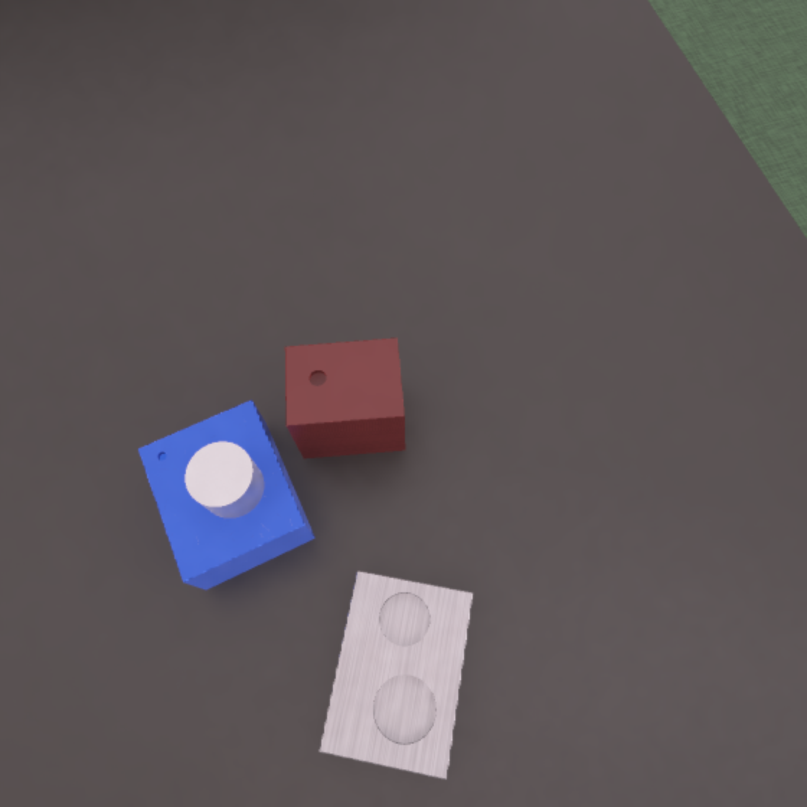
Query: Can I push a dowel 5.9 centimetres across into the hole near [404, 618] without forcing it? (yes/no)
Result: No
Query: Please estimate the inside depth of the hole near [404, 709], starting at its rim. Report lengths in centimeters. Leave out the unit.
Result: 0.5
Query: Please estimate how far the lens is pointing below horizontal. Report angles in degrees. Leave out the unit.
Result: 68
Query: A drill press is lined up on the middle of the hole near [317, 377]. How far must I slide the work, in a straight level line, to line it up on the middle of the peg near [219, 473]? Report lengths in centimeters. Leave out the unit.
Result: 7.1
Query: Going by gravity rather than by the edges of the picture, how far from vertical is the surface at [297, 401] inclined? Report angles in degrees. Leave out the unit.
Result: 90
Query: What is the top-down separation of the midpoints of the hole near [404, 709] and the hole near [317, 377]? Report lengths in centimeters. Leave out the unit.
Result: 16.9
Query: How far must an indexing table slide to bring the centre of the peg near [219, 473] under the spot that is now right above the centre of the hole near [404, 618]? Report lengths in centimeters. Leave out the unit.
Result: 11.1
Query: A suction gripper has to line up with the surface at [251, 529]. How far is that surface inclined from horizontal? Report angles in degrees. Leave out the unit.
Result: 0
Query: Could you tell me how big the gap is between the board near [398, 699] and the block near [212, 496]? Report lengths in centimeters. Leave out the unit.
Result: 3.2
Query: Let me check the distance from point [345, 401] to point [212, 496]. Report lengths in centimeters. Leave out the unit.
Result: 8.1
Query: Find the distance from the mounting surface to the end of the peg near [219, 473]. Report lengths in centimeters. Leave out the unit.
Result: 2.7
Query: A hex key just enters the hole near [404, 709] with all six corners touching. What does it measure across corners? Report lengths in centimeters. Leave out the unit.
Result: 3.2
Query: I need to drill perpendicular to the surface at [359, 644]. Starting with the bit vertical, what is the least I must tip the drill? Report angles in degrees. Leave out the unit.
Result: 0
